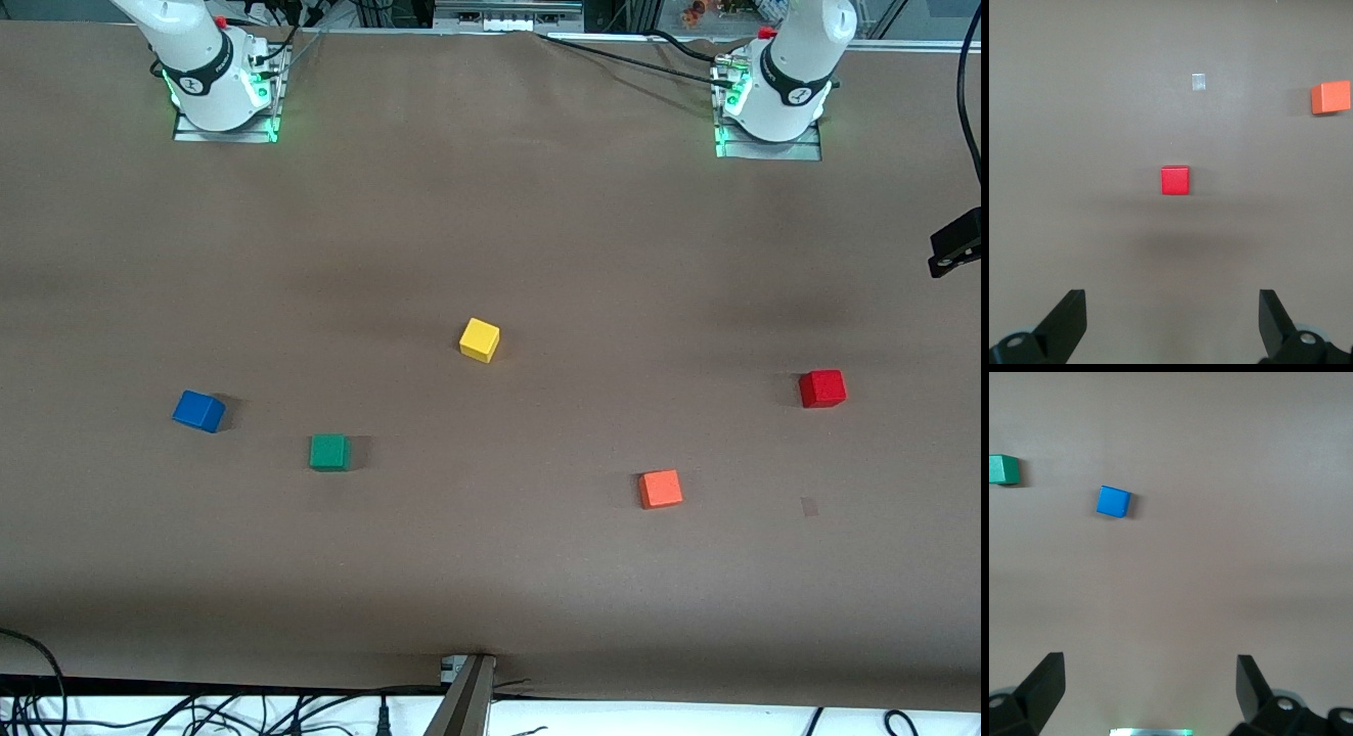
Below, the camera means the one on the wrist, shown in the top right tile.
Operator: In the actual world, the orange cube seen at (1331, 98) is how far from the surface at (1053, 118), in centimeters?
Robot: About 51.8 centimeters.
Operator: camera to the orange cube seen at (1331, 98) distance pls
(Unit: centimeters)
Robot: About 49.3 centimeters.
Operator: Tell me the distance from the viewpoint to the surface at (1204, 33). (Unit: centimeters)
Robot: About 53.6 centimeters.
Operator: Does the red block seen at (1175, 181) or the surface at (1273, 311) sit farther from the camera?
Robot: The red block seen at (1175, 181).
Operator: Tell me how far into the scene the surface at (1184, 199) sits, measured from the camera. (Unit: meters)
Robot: About 0.590 meters.
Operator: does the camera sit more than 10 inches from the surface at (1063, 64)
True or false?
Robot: True.
